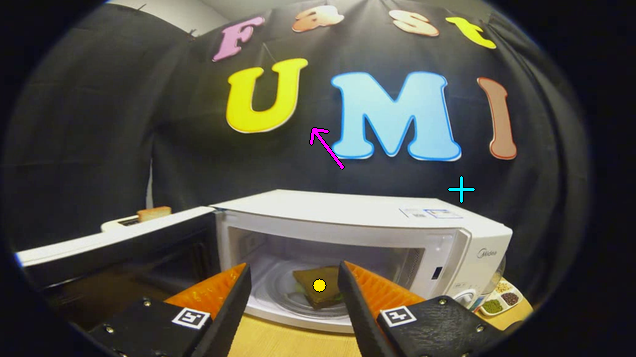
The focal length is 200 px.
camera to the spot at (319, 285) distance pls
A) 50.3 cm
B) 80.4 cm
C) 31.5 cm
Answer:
C
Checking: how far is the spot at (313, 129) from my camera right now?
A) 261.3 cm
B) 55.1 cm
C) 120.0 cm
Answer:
B
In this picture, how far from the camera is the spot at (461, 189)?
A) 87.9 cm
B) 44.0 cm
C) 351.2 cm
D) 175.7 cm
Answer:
B
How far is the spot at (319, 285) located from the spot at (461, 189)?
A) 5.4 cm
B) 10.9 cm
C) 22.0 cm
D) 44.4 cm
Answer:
D
